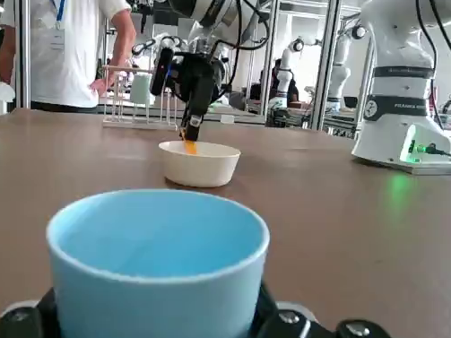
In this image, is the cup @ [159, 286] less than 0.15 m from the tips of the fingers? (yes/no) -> Yes.
